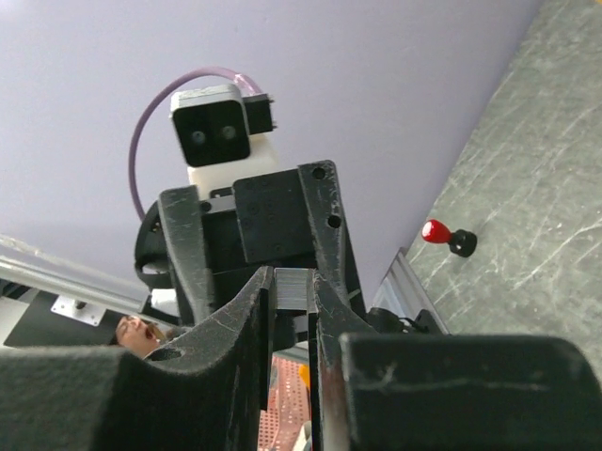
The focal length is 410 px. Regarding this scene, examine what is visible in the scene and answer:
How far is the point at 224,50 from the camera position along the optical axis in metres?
0.69

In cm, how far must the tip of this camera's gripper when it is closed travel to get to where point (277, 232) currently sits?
8.4

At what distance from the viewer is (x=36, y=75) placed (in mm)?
703

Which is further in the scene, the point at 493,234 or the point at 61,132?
the point at 61,132

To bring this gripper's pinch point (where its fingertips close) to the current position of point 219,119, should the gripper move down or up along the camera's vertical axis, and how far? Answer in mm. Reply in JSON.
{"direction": "up", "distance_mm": 80}

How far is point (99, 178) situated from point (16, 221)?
0.20 meters

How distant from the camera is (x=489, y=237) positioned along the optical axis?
58.5cm

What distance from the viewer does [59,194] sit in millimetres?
782

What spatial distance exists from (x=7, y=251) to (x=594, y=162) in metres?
1.00

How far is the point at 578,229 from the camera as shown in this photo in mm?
437

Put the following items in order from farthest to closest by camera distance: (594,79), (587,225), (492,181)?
(492,181) → (594,79) → (587,225)

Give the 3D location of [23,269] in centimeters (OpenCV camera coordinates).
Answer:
(-54.9, 8.6, 81.2)

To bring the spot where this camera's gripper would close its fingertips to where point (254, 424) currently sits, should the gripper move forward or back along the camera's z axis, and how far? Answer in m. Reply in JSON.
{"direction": "back", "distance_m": 0.062}

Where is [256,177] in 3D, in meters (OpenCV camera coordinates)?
(-0.026, -0.028, 0.238)

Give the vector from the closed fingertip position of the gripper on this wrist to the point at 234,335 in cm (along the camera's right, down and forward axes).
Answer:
(-1.1, 0.4, -6.7)

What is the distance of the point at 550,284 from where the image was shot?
45.0 cm

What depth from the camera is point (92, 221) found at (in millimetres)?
801

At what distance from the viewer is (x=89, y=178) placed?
76.9 cm

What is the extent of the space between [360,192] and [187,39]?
0.41m

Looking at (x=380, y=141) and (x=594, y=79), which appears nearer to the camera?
(x=594, y=79)

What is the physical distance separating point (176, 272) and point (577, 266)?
420 mm

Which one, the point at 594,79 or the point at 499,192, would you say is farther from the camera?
the point at 499,192

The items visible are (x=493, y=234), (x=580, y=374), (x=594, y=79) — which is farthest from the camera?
(x=493, y=234)

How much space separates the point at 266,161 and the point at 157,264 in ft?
0.41

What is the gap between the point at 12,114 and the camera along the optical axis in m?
0.73

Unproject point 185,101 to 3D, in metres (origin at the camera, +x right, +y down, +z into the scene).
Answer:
(-0.065, -0.070, 0.231)

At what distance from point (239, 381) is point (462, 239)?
59.6 centimetres
